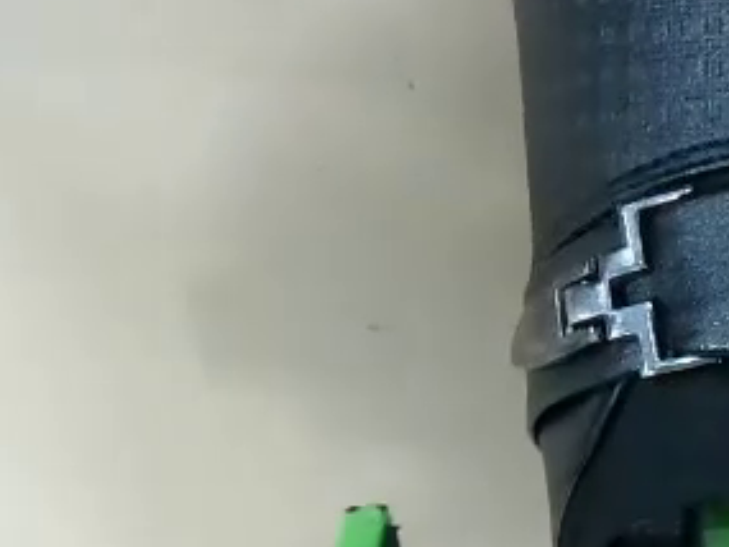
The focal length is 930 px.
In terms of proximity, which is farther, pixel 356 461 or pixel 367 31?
pixel 356 461

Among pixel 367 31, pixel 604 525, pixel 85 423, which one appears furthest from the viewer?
pixel 85 423

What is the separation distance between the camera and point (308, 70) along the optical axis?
0.190 m

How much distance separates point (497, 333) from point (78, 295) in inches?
4.06

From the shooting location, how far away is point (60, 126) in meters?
0.207

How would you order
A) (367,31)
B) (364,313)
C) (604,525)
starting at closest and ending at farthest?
(604,525)
(367,31)
(364,313)

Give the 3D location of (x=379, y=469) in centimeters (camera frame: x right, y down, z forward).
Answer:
(0.3, 4.9, 22.9)

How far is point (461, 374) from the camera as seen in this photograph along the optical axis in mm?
213

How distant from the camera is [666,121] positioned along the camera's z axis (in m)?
0.110

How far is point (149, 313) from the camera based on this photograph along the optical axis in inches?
8.76

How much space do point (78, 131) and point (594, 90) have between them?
0.130 meters

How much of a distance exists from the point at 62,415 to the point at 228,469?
49mm

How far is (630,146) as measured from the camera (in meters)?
0.113

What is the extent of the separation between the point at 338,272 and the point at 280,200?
0.021 metres

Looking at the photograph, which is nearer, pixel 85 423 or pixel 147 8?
pixel 147 8

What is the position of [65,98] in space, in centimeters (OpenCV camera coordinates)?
(-6.9, -4.0, 20.3)

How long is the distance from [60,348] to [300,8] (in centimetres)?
10.8

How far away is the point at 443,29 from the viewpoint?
0.594ft

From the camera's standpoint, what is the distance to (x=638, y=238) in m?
0.110

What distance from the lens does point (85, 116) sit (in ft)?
0.669

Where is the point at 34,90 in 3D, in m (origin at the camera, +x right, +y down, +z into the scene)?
(-0.077, -0.042, 0.204)

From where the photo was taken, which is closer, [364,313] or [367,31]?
[367,31]

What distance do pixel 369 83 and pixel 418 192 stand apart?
2.6cm
